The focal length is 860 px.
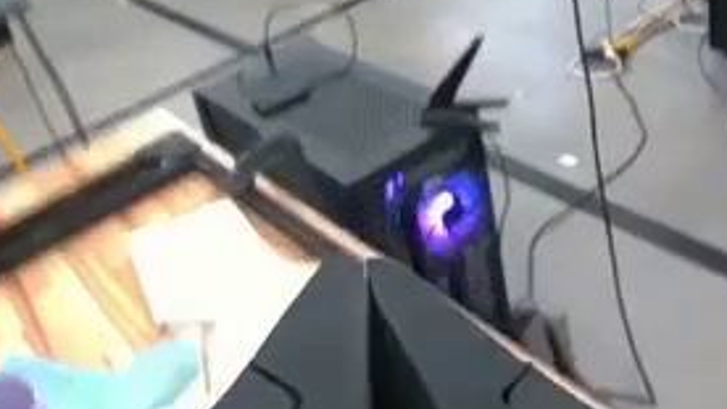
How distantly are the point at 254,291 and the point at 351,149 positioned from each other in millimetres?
581

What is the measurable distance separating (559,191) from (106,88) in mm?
1946

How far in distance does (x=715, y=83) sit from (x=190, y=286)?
2.13 meters

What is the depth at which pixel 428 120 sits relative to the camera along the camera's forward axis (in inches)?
51.19

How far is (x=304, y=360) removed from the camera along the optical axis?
7.7 cm

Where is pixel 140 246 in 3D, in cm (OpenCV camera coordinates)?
(-22.6, 4.2, 85.8)

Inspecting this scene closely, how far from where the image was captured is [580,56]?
2787 millimetres

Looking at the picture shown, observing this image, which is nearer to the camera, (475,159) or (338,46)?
(475,159)

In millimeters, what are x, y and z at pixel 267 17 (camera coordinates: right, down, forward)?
(-417, -803, 3624)

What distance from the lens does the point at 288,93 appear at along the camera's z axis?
1473 mm

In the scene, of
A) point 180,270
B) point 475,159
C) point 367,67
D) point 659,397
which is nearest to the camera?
point 180,270

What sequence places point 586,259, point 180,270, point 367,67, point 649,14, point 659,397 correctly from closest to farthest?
1. point 180,270
2. point 367,67
3. point 659,397
4. point 586,259
5. point 649,14

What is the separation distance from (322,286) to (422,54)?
3007 millimetres

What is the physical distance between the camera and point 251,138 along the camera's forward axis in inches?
55.53

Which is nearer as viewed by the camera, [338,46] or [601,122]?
[601,122]

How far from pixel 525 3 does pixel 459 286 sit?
6.609ft

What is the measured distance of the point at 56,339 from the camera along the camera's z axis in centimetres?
77.7

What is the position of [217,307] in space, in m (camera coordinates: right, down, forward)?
(-0.119, 0.082, 0.694)

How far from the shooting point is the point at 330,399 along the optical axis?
0.07 metres

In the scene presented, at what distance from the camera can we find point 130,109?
3157mm

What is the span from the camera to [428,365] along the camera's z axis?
3.18 inches

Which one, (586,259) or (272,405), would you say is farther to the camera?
(586,259)

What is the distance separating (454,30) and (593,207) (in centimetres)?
120.1
